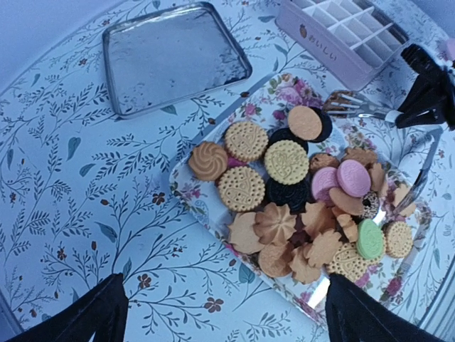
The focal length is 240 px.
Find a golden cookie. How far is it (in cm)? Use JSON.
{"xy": [286, 162], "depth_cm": 24.4}
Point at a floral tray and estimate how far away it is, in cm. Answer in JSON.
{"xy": [266, 107], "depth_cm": 28.8}
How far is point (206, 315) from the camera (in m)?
0.22
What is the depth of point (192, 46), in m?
0.31
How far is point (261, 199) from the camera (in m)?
0.24
